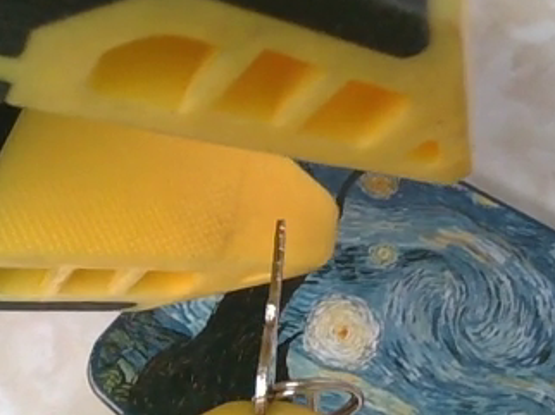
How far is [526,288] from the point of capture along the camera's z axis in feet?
0.686

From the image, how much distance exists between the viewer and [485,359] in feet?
0.655

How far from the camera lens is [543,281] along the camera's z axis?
0.210 metres

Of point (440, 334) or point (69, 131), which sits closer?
point (69, 131)

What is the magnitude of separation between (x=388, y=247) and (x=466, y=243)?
0.080ft

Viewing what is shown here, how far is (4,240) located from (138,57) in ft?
0.140

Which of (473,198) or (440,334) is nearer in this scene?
(440,334)

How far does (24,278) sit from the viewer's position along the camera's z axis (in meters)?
0.106

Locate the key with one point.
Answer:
(269, 315)

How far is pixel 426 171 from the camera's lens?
8.7 cm

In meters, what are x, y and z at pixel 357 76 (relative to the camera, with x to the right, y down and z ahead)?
(0.008, -0.012, 0.064)

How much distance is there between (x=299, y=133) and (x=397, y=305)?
0.146 m

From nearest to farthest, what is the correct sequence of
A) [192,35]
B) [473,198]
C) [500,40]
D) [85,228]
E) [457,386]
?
[192,35] < [85,228] < [457,386] < [473,198] < [500,40]

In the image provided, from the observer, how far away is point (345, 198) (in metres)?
0.232

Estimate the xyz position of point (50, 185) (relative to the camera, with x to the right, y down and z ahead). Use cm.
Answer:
(-3.3, -0.3, 9.9)

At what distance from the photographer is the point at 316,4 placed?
0.054 meters

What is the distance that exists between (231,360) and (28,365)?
0.129 m

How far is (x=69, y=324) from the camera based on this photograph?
30.1cm
